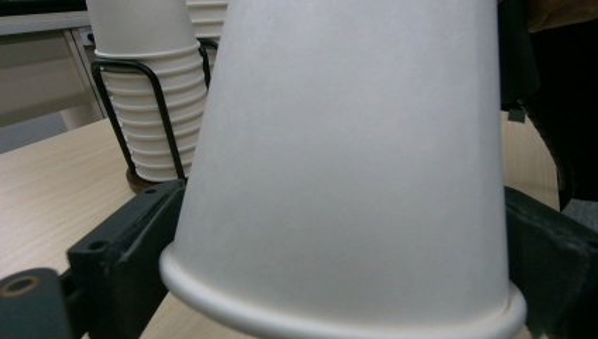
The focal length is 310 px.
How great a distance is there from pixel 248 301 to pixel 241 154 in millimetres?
29

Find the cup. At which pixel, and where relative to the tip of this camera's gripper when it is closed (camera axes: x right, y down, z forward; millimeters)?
(353, 141), offset (0, -13, -56)

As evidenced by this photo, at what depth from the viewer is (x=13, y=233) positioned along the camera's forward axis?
0.858 feet

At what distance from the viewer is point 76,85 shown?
115.8 cm

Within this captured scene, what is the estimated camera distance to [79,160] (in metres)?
0.365

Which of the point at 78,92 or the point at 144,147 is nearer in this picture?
the point at 144,147

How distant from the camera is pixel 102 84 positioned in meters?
0.261

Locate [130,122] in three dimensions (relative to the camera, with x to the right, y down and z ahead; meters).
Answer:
(-0.149, -0.042, 0.268)

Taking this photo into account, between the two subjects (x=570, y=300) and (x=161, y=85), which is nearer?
(x=570, y=300)

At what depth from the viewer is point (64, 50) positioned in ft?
3.585

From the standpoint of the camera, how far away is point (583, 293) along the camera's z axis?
0.060 metres

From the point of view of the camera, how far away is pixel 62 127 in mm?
1250

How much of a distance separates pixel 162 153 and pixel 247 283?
0.250m

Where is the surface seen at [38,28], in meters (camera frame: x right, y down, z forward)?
(-0.864, -0.465, 1.008)

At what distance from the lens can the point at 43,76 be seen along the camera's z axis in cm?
107.5

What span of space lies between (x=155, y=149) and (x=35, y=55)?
115.1 cm

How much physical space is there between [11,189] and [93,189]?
0.291 ft

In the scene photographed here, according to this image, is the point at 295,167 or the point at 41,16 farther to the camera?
the point at 41,16
